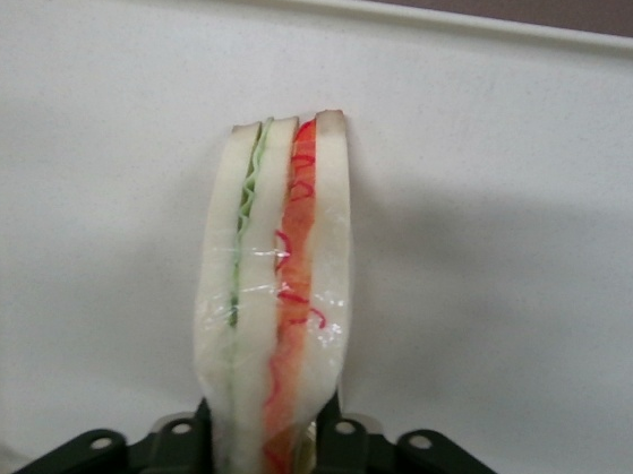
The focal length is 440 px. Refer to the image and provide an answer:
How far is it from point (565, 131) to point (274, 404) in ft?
0.50

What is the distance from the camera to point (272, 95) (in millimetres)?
182

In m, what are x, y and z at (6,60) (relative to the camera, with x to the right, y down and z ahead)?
(-0.132, -0.075, 0.186)

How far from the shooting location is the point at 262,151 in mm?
154

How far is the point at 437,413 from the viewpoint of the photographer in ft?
0.70

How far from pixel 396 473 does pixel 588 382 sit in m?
0.15

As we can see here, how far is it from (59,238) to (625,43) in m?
0.25

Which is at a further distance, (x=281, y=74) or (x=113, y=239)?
(x=113, y=239)

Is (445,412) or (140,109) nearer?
(140,109)

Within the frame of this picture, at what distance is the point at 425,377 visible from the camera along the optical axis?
0.689 feet

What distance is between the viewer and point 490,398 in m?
0.21

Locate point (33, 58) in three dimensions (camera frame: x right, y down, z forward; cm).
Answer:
(-11.9, -7.5, 18.5)

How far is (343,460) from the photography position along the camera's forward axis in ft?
0.33

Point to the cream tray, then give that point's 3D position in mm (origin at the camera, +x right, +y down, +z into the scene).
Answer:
(511, 259), at (85, 10, 192)

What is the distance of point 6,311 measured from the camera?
218 mm

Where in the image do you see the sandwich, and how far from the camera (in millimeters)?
(279, 291), 123 millimeters

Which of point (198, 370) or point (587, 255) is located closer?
point (198, 370)

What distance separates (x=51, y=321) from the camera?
0.713ft

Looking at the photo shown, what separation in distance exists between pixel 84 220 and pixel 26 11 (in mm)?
88
